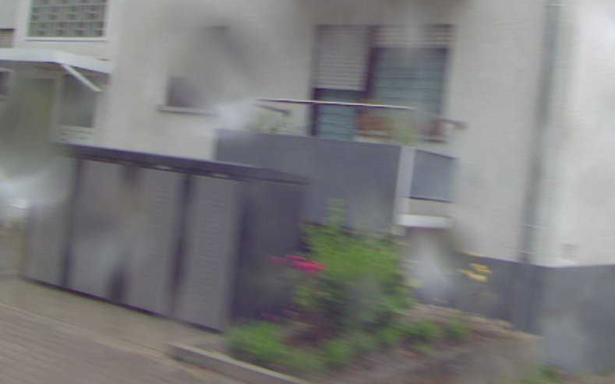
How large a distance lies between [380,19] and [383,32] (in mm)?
167

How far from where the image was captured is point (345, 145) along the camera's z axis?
10212 millimetres

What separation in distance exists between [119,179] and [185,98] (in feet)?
19.6

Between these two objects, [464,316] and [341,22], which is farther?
[341,22]

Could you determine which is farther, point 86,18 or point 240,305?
point 86,18

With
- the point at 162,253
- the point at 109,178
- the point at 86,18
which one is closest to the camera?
the point at 162,253

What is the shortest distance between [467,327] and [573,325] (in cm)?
190

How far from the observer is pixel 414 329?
7057mm

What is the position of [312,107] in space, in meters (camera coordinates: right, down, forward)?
(0.06, -0.92, 8.64)

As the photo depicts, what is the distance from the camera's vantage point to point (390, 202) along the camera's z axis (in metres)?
8.02

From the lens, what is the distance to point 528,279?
837 cm

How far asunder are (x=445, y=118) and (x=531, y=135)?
1064 mm

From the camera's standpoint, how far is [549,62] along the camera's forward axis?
8302 mm

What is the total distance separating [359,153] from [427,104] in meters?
1.66

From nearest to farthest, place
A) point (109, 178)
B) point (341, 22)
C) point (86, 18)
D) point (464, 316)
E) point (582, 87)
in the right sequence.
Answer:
point (109, 178), point (464, 316), point (582, 87), point (341, 22), point (86, 18)

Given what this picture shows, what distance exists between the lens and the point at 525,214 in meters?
8.51

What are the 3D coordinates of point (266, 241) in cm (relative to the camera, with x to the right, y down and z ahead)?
(-32, 39, 637)

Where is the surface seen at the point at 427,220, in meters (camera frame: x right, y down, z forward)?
(1.33, 0.31, 8.45)

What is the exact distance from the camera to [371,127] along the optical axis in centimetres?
961

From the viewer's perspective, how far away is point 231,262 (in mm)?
6290

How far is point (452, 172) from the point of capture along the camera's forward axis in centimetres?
890

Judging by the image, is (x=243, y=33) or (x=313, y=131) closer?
(x=313, y=131)

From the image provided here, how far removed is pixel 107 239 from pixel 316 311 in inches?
87.2
